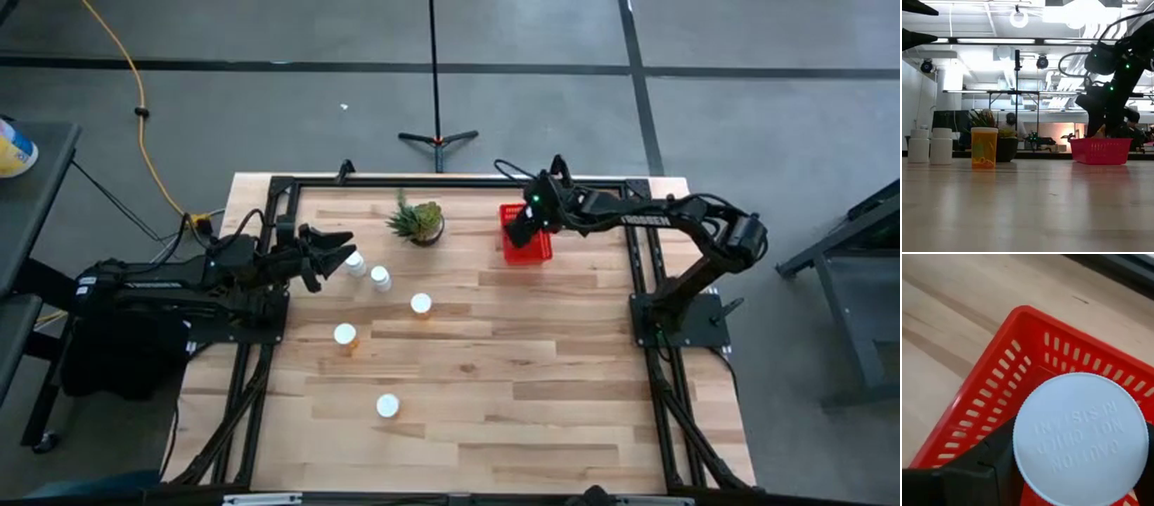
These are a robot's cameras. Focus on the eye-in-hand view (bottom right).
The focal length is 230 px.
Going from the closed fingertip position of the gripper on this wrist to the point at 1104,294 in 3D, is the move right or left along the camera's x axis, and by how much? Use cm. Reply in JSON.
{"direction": "right", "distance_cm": 4.1}

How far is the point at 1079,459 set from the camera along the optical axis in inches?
2.74

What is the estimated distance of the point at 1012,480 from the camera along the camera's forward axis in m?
0.075

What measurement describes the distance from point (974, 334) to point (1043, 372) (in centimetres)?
7.1

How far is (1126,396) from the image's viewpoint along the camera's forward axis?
0.241ft

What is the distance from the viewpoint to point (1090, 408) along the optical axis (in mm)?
74

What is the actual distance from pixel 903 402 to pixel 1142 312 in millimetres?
207

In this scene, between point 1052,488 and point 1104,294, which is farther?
point 1104,294

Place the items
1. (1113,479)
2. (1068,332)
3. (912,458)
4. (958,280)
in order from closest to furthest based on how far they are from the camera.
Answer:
(1113,479)
(1068,332)
(912,458)
(958,280)

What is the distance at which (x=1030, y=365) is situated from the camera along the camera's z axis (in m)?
0.165

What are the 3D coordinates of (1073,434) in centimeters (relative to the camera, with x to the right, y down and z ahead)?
(1.5, 1.8, 7.2)

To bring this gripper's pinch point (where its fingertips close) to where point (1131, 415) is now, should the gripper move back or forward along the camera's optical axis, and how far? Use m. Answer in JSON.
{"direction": "back", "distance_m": 0.035}

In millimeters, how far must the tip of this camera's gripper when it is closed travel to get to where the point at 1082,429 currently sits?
36

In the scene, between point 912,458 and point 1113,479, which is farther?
point 912,458

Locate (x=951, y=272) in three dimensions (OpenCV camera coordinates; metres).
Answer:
(-0.069, -0.098, 0.216)

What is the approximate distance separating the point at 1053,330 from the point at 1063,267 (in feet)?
0.340

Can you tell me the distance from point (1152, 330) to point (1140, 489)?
0.137 meters

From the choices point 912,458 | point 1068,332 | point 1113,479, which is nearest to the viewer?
point 1113,479

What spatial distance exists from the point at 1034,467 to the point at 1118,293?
0.550ft

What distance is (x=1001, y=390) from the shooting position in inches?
5.90

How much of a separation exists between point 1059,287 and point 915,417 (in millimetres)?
159

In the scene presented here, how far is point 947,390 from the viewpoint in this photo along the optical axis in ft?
0.621

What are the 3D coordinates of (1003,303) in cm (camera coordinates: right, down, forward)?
(-2.0, -6.6, 19.9)

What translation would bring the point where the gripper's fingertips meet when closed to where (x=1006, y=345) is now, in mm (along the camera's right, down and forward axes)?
(-36, -38, 25)

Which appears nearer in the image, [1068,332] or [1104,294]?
[1068,332]

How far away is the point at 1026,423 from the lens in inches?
3.00

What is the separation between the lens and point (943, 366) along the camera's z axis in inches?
7.67
